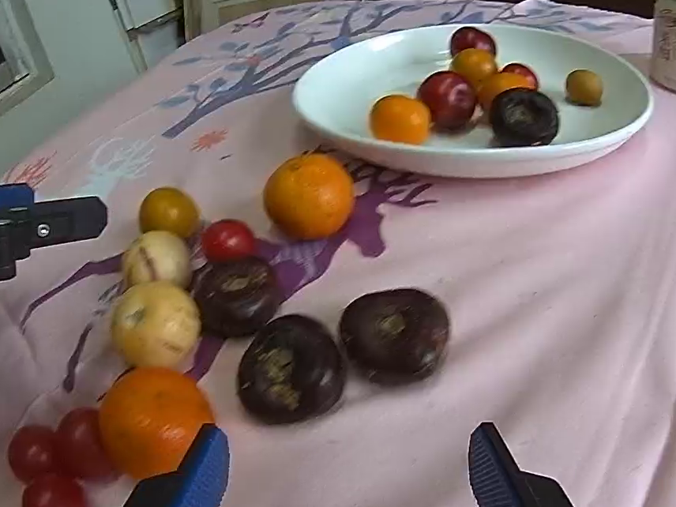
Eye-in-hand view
Does moving the pale yellow fruit near (152, 317) a short way to the right in the image take it farther from the dark brown wrinkly round fruit near (292, 364)?
No.
If the image were flipped left-to-right, on which side of the dark brown wrinkly round fruit near (292, 364) would the large round orange near (152, 414) be, right or left?
Right.
With columns numbered from the left edge, is the column shift that would bring the large round orange near (152, 414) to the centre positive or negative?
Positive.
